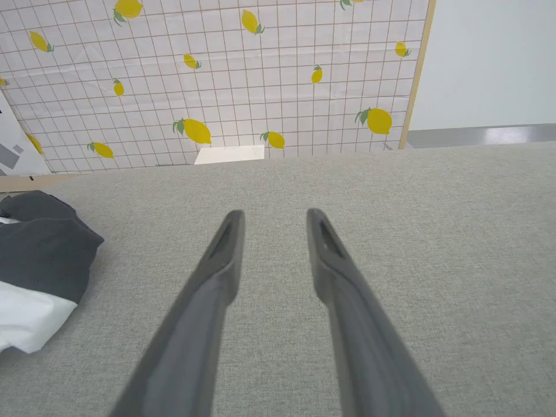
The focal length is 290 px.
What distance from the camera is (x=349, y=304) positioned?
0.07 metres

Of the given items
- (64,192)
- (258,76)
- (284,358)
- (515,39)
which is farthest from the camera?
(515,39)

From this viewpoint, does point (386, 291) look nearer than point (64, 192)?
Yes

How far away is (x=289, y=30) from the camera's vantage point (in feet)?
2.48

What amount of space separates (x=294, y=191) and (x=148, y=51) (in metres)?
0.70

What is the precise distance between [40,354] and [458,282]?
1.156 ft

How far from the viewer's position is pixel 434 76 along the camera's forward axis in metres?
1.03

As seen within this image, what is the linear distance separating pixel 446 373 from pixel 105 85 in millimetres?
1020

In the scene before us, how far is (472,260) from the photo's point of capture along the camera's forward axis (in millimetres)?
265

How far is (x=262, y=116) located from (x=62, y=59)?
1.998 ft

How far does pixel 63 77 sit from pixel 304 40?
0.73m

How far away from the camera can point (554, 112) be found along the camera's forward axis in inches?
44.62

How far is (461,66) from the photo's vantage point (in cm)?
101.1

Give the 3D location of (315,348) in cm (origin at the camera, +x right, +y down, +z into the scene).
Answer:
(2.7, 10.3, 21.4)

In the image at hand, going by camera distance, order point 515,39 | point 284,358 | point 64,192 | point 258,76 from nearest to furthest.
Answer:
point 284,358, point 64,192, point 258,76, point 515,39

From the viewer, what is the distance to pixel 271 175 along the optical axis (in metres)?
0.40

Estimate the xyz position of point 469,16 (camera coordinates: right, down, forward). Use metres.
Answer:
(0.630, -0.633, 0.910)

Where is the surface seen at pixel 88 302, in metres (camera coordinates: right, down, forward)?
(-0.174, 0.086, 0.252)

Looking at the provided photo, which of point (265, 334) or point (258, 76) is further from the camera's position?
point (258, 76)

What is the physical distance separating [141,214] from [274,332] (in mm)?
228

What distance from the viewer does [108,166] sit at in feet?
3.26

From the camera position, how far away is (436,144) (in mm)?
1204

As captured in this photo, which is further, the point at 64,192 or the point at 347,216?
the point at 64,192
